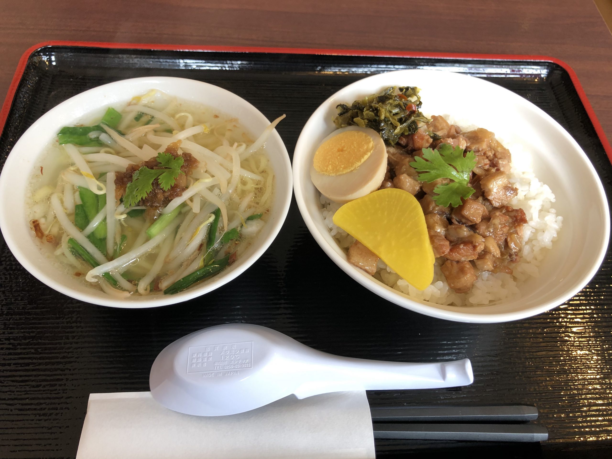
- Could you tell me the width of the yellow pickled radish slice @ [392, 232]?
- Looks like 0.037 metres.
- Judging by the image, how wide do you think the pair of chopsticks @ [458, 423] is?
- 0.017 metres, roughly.
- Would you mind estimating how wide the black chopstick @ [462, 431] is?
- Roughly 0.008 metres.
- Roughly how far is the pair of chopsticks @ [458, 423] from the white plastic spoon @ [273, 370] in the actual scene?
- Around 0.099 metres.
- How long do you think the white plastic spoon @ [273, 370] is?
- Best guess, 0.156 metres.
- Which one's nearer, the yellow pickled radish slice @ [392, 232] or the white plastic spoon @ [273, 370]?
- It looks like the white plastic spoon is nearer.
